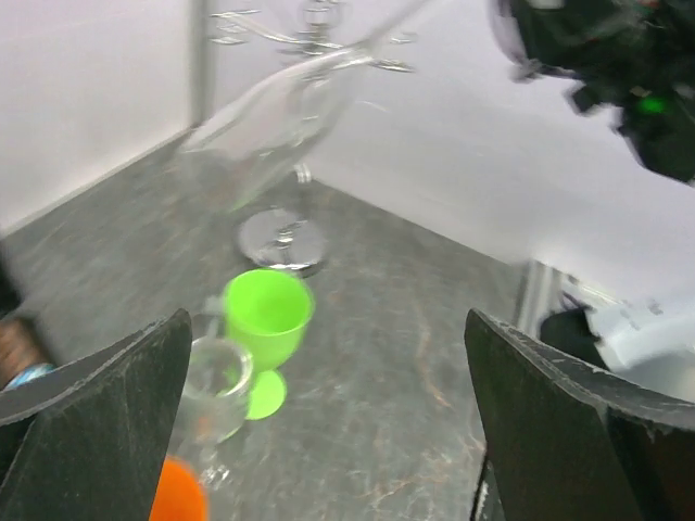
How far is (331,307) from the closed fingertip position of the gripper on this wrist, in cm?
53.7

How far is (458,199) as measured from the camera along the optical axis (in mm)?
864

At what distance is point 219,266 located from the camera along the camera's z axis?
27.28 inches

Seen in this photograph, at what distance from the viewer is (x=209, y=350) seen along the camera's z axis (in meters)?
0.388

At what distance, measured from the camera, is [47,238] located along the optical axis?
2.163 ft

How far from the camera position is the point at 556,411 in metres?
0.089

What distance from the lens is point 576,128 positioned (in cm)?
71.9

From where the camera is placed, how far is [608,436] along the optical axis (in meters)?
0.073

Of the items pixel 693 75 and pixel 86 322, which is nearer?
pixel 693 75

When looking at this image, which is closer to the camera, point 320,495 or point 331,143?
point 320,495

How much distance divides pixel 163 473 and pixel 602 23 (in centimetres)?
39.7

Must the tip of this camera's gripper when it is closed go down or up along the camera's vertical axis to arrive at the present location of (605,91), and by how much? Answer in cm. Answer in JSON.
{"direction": "up", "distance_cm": 14.6}

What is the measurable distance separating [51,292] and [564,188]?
778 millimetres

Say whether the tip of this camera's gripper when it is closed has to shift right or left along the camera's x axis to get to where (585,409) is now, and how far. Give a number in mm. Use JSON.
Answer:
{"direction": "right", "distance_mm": 46}

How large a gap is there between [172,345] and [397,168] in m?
0.788

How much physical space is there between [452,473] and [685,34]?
0.467 meters

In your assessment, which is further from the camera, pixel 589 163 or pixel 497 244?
pixel 497 244

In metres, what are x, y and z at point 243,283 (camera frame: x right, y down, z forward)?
(-0.104, 0.023, 0.468)

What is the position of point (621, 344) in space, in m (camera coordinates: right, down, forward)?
(0.298, 0.092, 0.513)

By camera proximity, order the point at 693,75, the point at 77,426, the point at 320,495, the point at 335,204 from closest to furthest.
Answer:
the point at 77,426, the point at 693,75, the point at 320,495, the point at 335,204

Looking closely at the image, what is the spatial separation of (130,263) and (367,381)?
0.372m

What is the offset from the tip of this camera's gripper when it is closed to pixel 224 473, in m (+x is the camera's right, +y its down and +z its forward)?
(-0.123, 0.203, 0.334)

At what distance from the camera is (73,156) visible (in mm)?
724

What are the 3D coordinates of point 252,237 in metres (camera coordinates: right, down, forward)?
(-0.148, -0.036, 0.727)

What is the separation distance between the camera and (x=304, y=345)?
2.047 ft

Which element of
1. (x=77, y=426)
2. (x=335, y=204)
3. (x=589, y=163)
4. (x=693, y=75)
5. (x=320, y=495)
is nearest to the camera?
(x=77, y=426)

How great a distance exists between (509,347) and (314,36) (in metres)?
0.510
